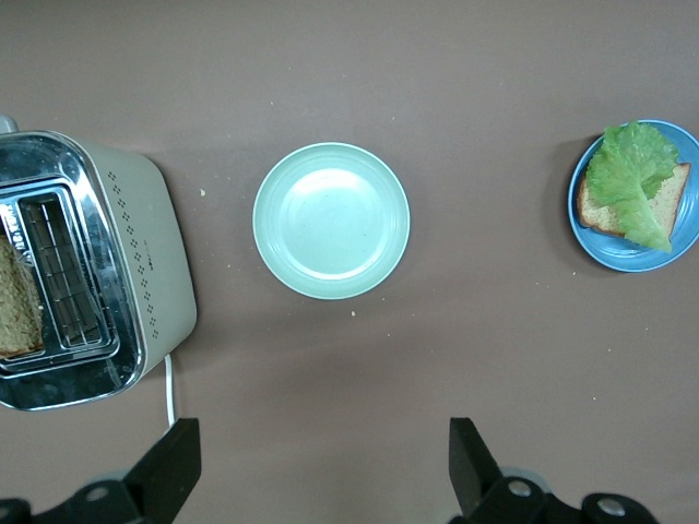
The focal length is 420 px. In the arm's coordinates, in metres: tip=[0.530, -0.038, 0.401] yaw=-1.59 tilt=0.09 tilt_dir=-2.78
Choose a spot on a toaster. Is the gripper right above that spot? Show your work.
Toaster: pixel (89, 213)
Spot straight below the gripper: (334, 262)
Offset right in the image ≈ -0.213 m
Offset up in the image ≈ 0.077 m
Image right, in the arm's axes = (cos(yaw), sin(yaw)) = (cos(-1.59), sin(-1.59)) = (-0.019, -1.000)
Image up, in the arm's axes = (-sin(yaw), cos(yaw)) = (1.000, -0.019)
Move = offset right * image right + offset up * image up = -0.213 * (-0.019, -1.000) + 0.077 * (1.000, -0.019) = (0.081, 0.212) m
Target = tip + move = (0.530, -0.038) + (0.081, 0.212) = (0.611, 0.174) m
Distance to move = sqrt(0.081^2 + 0.212^2) = 0.227 m
Lined up (within 0.02 m)? 0.227 >= 0.02, so no
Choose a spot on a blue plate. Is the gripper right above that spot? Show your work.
Blue plate: pixel (331, 215)
Spot straight below the gripper: (334, 262)
Offset right in the image ≈ -0.003 m
Offset up in the image ≈ 0.062 m
Image right, in the arm's axes = (cos(yaw), sin(yaw)) = (cos(-1.59), sin(-1.59)) = (-0.019, -1.000)
Image up, in the arm's axes = (-sin(yaw), cos(yaw)) = (1.000, -0.019)
Move = offset right * image right + offset up * image up = -0.003 * (-0.019, -1.000) + 0.062 * (1.000, -0.019) = (0.062, 0.002) m
Target = tip + move = (0.530, -0.038) + (0.062, 0.002) = (0.592, -0.036) m
Distance to move = sqrt(0.062^2 + 0.002^2) = 0.062 m
Lined up (within 0.02 m)? 0.062 >= 0.02, so no
